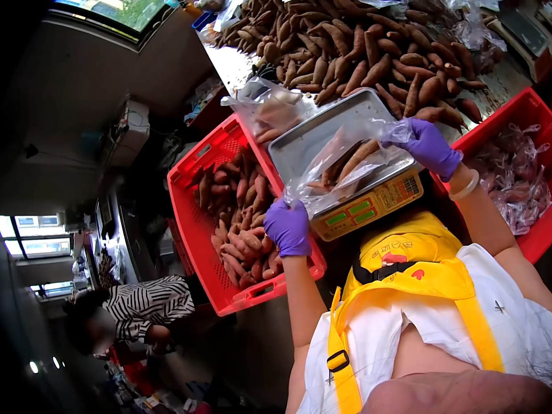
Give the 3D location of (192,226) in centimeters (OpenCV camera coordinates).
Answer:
(-35.4, 7.9, 84.3)

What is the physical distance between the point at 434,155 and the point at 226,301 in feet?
2.620

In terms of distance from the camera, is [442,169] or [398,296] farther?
[442,169]

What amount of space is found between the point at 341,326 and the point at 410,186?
437 mm

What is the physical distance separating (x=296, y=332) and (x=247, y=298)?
30.2 centimetres

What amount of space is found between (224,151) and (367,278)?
0.706 meters

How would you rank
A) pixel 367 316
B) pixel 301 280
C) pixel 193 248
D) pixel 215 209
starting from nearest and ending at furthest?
pixel 367 316
pixel 301 280
pixel 193 248
pixel 215 209

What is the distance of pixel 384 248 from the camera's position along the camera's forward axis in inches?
14.61

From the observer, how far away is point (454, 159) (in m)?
0.225

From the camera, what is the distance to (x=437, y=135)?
9.45 inches

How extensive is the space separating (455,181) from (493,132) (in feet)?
1.867

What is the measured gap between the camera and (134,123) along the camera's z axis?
1404mm

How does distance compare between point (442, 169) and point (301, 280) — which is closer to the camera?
point (442, 169)

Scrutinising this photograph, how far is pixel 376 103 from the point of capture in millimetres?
469

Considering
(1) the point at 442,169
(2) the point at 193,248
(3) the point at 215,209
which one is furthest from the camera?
(3) the point at 215,209

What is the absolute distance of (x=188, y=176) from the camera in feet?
2.895

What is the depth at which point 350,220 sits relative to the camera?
0.557 metres

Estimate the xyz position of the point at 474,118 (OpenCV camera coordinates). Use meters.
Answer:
(0.611, -0.289, 0.400)

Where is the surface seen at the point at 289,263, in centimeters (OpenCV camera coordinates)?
(2.3, 10.5, 38.5)

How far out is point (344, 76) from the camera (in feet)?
1.899

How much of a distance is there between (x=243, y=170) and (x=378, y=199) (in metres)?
0.567

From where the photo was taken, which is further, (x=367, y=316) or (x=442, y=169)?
(x=442, y=169)

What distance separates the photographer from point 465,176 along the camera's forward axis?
0.229 m
